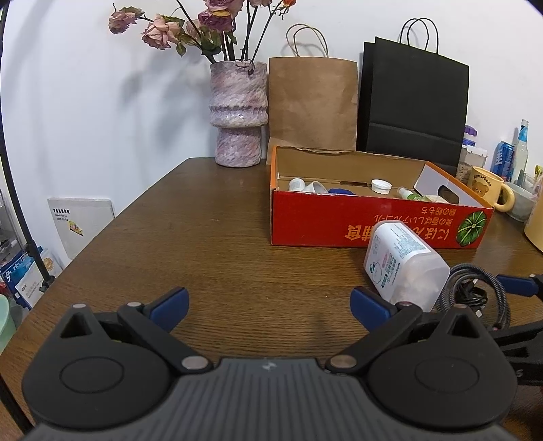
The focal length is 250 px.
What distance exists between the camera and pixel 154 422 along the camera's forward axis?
35 mm

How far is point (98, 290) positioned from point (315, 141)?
50.6 cm

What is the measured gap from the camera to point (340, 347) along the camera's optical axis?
0.18 m

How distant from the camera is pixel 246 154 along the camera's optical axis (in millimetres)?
549

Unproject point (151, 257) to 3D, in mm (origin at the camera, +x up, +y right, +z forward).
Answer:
(-36, -139, 273)

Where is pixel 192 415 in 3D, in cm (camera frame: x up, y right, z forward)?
(-3.9, -1.6, 3.9)

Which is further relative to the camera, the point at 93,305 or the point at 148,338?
the point at 93,305

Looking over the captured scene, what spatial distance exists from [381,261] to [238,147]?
0.42 metres

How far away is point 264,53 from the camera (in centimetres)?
51.7

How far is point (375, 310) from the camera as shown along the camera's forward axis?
0.345 ft

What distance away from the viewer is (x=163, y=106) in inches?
23.74

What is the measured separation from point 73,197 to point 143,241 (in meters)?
0.79

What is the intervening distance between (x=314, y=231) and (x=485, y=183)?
0.48 metres

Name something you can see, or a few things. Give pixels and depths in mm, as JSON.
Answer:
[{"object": "tabletop", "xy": [204, 237], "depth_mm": 313}]

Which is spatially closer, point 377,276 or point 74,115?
point 377,276

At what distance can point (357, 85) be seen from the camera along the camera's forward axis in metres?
0.52

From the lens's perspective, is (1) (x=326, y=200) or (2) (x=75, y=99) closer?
(1) (x=326, y=200)

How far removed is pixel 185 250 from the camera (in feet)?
0.94
